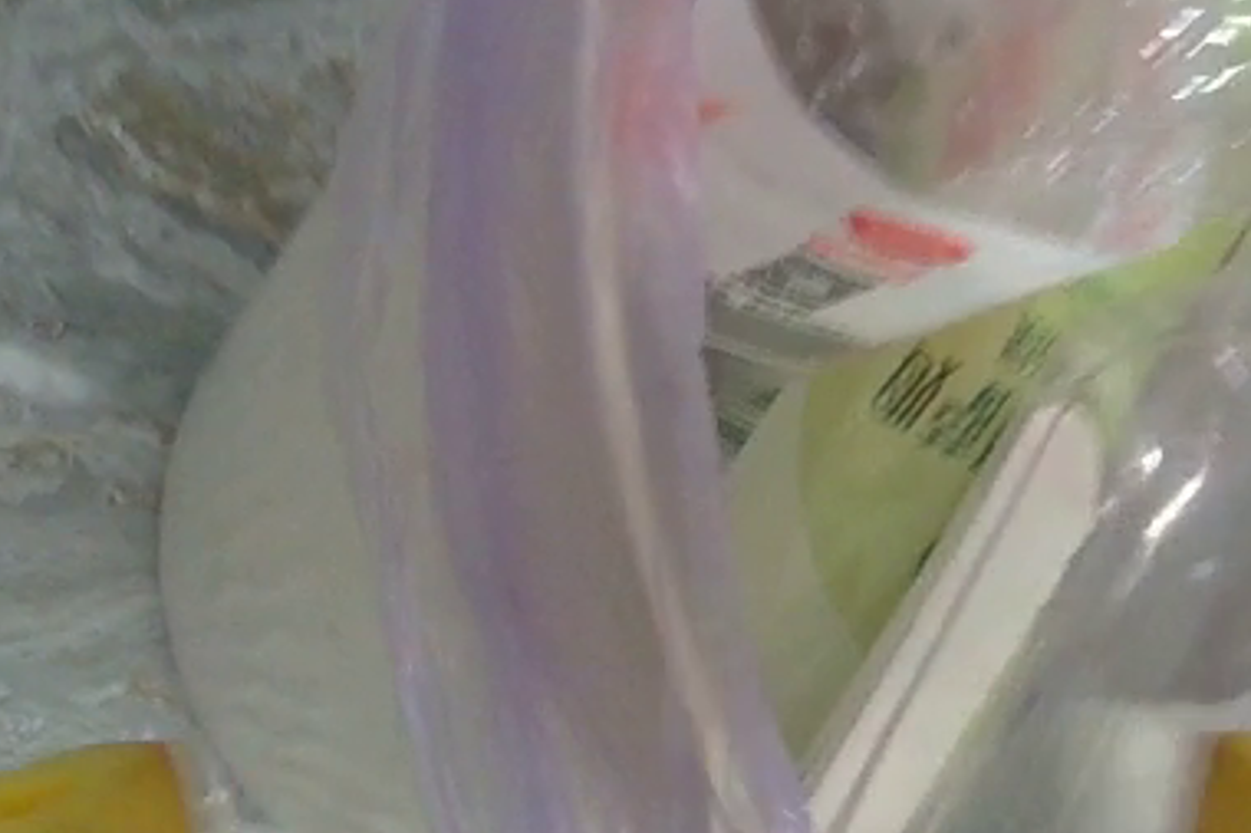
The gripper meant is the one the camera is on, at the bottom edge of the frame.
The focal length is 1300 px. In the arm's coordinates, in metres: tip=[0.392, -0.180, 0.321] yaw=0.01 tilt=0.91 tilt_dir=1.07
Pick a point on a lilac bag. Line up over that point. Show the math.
Lilac bag: at (558, 525)
Where the gripper would land: (85, 761)
Gap right in the picture ≈ -0.004 m
Gap up in the picture ≈ 0.022 m
Picture right, in the arm's axes = (cos(yaw), sin(yaw)) = (cos(0.01), sin(0.01)) = (1.000, 0.010)
Picture up, in the arm's axes = (-sin(yaw), cos(yaw)) = (-0.010, 1.000)
Move = gap right · picture right + gap up · picture up = -0.004 · (1.000, 0.010) + 0.022 · (-0.010, 1.000) = (-0.004, 0.022) m
Goal = tip + move = (0.392, -0.180) + (-0.004, 0.022) = (0.388, -0.158) m
Length of the move = √((-0.004)² + 0.022²) = 0.022 m
Lined up before moving (within 0.02 m)? 0.022 ≥ 0.02, so no
